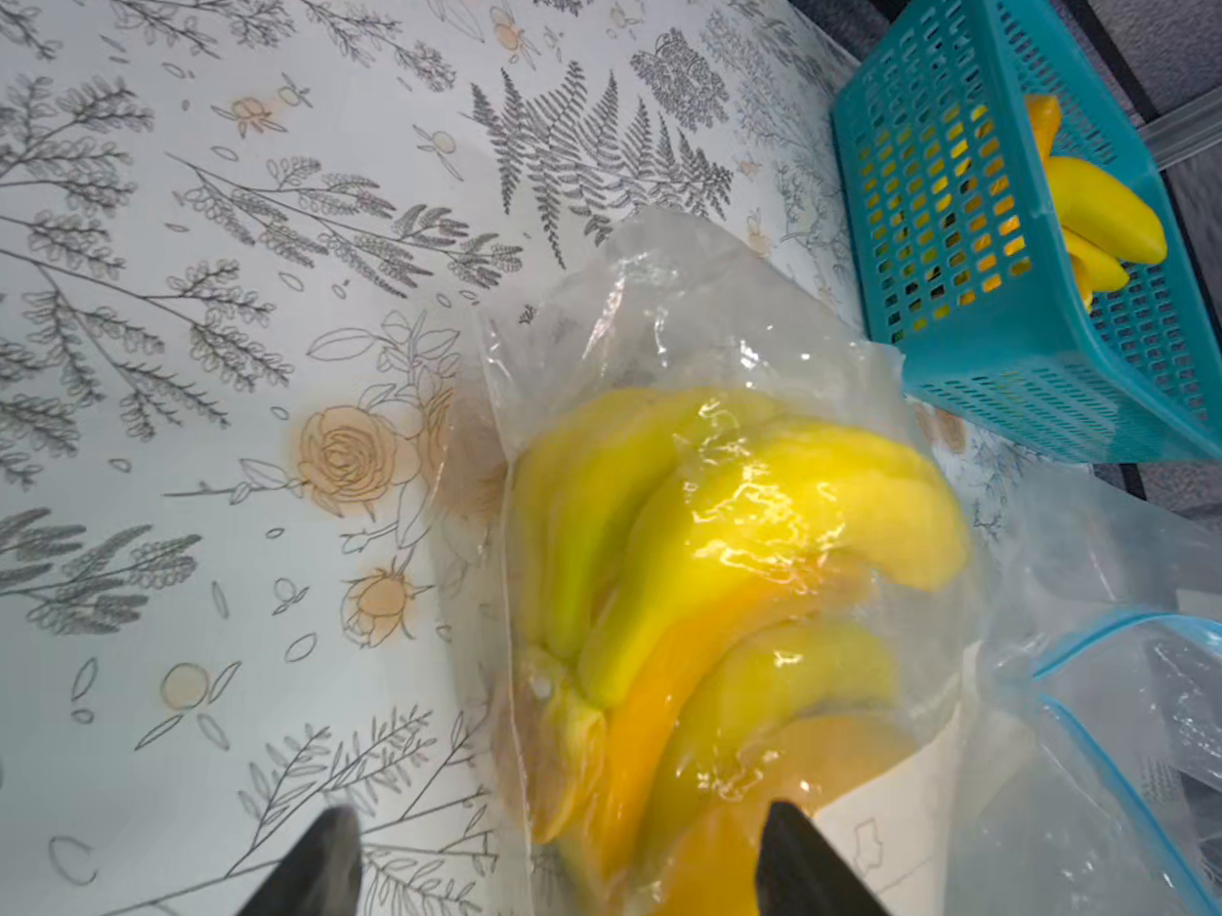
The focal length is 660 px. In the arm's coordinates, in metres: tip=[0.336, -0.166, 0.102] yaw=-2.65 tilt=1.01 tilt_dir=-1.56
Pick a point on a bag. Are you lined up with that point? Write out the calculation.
Bag: pixel (737, 525)
Going straight down, the gripper lands at: (338, 798)
Gap right in the picture: about 0.055 m
Gap up in the picture: about 0.054 m
Picture right, in the arm's axes = (cos(yaw), sin(yaw)) = (cos(-2.65), sin(-2.65)) = (-0.882, -0.472)
Picture up, in the arm's axes = (-sin(yaw), cos(yaw)) = (0.472, -0.882)
Move = gap right * picture right + gap up * picture up = 0.055 * (-0.882, -0.472) + 0.054 * (0.472, -0.882) = (-0.023, -0.074) m
New position = tip + move = (0.336, -0.166) + (-0.023, -0.074) = (0.313, -0.240) m
Distance to move = sqrt((-0.023)^2 + (-0.074)^2) = 0.077 m
Lined up (within 0.02 m)? 0.077 >= 0.02, so no
